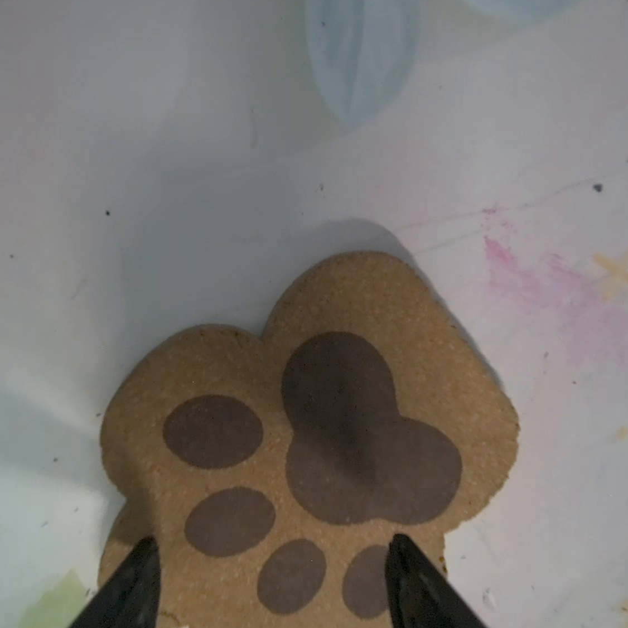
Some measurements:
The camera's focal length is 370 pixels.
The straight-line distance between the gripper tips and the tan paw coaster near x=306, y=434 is 3 cm.
